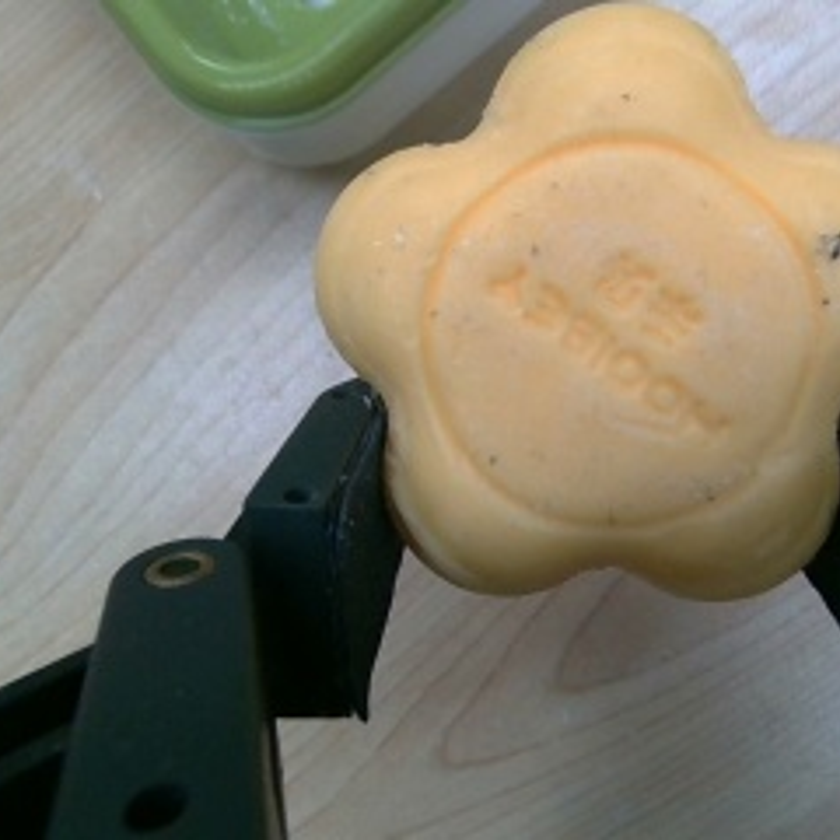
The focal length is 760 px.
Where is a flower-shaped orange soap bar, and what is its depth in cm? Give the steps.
Location: (621, 278)
Endpoints: (430, 560), (769, 132)
Size in pixels = √((769 - 430)² + (560 - 132)²) = 546 px
Real size ≈ 5.2 cm
Depth = focal length × real size / size in pixels = 760 × 5.2 / 546 = 7.2 cm
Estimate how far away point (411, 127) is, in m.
0.145
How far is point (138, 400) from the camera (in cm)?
15.6
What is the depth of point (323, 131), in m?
0.124
